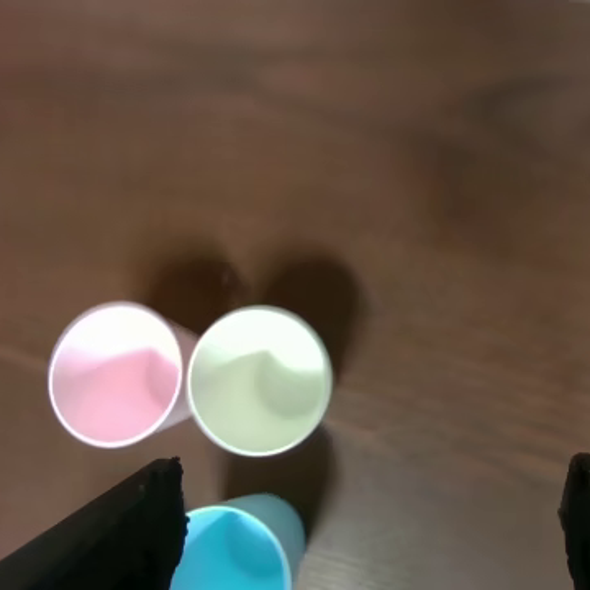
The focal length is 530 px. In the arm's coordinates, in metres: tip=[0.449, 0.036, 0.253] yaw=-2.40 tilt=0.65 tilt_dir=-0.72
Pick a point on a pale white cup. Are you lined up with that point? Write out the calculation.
Pale white cup: at (258, 369)
Going straight down, the gripper lands at: (391, 420)
Offset right in the picture ~ -0.079 m
Offset up in the picture ~ 0.031 m
Picture right, in the arm's axes = (cos(yaw), sin(yaw)) = (cos(-2.40), sin(-2.40)) = (-0.737, -0.675)
Picture up, in the arm's axes = (-sin(yaw), cos(yaw)) = (0.675, -0.737)
Move = offset right * picture right + offset up * picture up = -0.079 * (-0.737, -0.675) + 0.031 * (0.675, -0.737) = (0.079, 0.030) m
Target = tip + move = (0.449, 0.036) + (0.079, 0.030) = (0.528, 0.066) m
Distance to move = sqrt(0.079**2 + 0.030**2) = 0.085 m
Lined up (within 0.02 m)? 0.085 >= 0.02, so no
